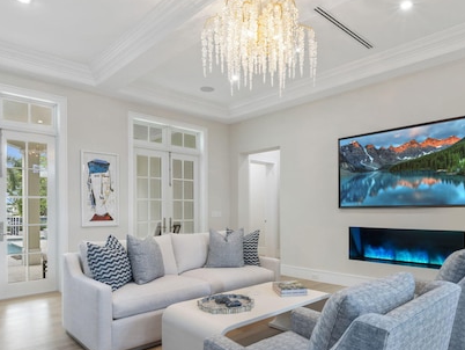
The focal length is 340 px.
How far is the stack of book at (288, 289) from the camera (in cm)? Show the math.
Edge pixels: (273, 289), (306, 287)
True size ≈ 27.7 cm
Size in the image = √((306 - 273)² + (289 - 287)²) = 33 px
Depth = focal length · true size / size in the image = 340 · 27.7 / 33 = 285.4 cm
